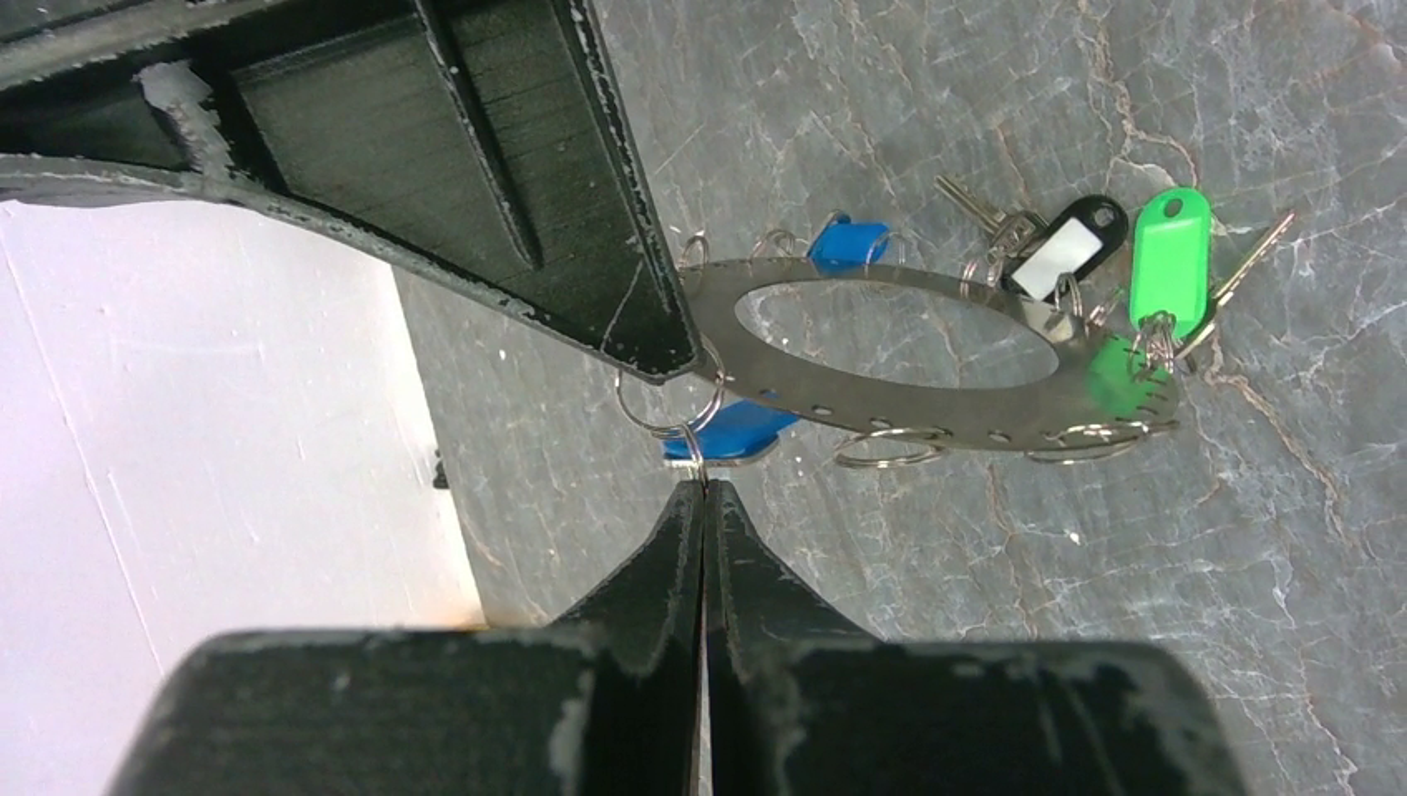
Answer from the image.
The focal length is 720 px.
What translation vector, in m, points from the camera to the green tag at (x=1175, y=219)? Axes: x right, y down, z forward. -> 0.145, -0.057, 0.224
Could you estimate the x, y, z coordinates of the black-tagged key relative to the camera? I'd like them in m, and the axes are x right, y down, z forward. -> 0.126, -0.057, 0.242
